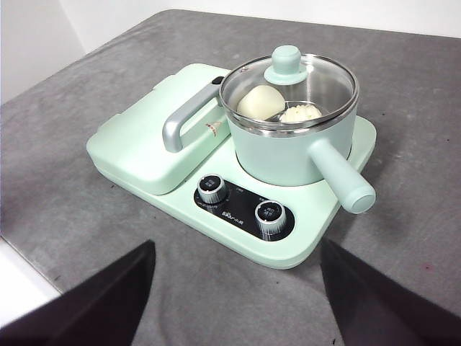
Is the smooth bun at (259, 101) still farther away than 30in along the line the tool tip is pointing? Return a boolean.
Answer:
False
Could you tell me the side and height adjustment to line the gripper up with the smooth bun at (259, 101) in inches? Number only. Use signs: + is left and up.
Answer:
-1.1, +0.3
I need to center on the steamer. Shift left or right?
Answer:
right
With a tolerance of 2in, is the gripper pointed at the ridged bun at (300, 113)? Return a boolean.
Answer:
False
